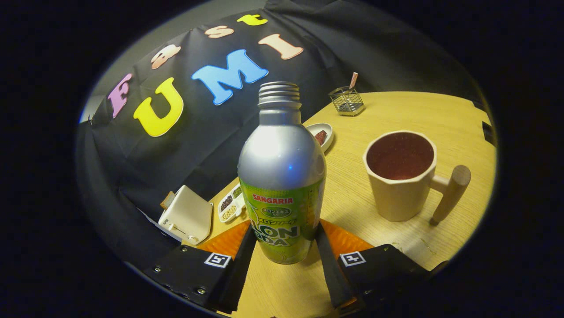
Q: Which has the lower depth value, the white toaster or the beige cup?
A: beige cup
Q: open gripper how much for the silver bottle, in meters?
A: 0.058
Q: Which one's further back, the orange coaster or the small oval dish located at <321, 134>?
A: small oval dish
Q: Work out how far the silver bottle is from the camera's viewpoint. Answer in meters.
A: 0.080
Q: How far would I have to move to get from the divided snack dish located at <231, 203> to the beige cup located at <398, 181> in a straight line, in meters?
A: 0.416
